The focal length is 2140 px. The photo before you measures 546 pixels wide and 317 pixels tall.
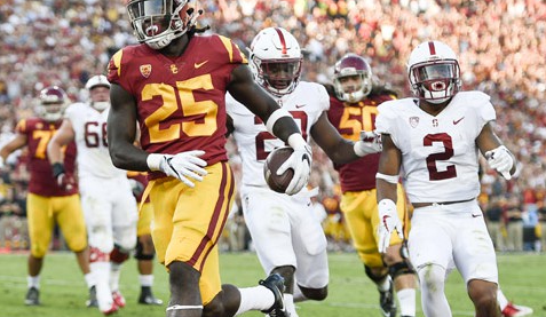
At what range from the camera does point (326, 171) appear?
47709 mm

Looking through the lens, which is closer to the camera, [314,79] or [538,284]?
[538,284]

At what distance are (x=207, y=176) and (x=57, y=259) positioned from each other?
27.8 m

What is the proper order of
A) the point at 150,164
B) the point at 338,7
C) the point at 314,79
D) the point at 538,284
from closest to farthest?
the point at 150,164 → the point at 538,284 → the point at 314,79 → the point at 338,7

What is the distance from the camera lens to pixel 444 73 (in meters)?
12.3

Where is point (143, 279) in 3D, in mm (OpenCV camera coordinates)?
(-1342, 1259, 22182)

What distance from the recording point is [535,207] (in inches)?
1955

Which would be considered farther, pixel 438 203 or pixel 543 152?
pixel 543 152

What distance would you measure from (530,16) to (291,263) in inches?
2123

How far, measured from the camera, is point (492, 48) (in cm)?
6370

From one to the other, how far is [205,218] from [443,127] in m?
2.60

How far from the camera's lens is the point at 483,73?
203 feet

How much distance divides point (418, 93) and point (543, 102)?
4915 centimetres

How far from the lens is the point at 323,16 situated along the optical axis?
65.9 metres

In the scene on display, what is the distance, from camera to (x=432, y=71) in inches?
486

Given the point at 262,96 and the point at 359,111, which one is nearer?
the point at 262,96

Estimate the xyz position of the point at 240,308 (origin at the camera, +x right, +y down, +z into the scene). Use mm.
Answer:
(-158, 738, 10508)

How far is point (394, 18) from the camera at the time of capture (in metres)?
65.9

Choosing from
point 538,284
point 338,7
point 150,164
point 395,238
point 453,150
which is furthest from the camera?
point 338,7

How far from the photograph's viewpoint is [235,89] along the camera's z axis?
10683mm

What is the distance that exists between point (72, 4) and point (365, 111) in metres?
37.2

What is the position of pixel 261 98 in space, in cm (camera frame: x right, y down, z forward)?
(-6, -30, 1079)

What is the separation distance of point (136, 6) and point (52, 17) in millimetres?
42992
